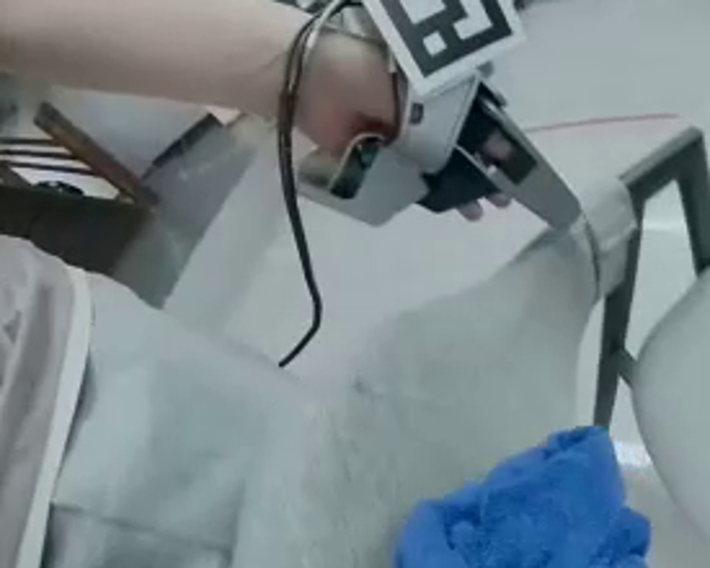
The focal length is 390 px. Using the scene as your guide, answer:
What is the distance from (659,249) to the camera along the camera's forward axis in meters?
0.835

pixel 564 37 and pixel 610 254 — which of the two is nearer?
pixel 610 254

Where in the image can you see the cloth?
(517, 533)

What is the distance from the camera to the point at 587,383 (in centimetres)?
75.7

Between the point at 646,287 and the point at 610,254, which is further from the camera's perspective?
the point at 646,287

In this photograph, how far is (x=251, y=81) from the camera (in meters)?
0.232

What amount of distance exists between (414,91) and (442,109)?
0.70 inches

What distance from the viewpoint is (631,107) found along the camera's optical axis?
1.246 m

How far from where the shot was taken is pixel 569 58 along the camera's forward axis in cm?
169.7

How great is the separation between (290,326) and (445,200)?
1317 millimetres

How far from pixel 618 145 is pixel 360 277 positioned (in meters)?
1.049

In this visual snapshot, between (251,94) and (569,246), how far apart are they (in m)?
0.237

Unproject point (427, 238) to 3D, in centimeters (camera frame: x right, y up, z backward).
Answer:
(25.6, 16.9, -143.8)

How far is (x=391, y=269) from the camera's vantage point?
1461 mm

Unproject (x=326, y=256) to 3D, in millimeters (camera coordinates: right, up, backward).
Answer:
(-124, 118, -1784)

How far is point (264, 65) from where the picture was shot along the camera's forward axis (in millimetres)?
225

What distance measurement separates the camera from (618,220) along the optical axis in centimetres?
27.7

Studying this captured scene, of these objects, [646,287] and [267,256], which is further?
[267,256]
